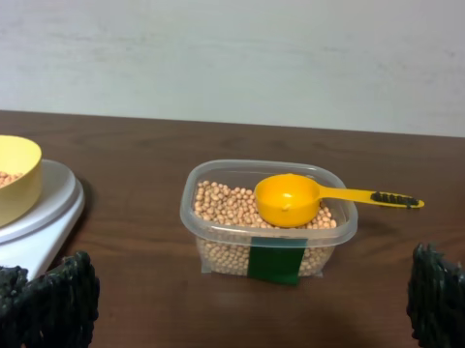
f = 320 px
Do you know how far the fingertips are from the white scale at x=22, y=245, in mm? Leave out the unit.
275
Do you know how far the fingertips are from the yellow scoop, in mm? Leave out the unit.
210
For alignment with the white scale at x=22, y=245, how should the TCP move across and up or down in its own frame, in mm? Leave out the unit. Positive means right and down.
[-202, 105]
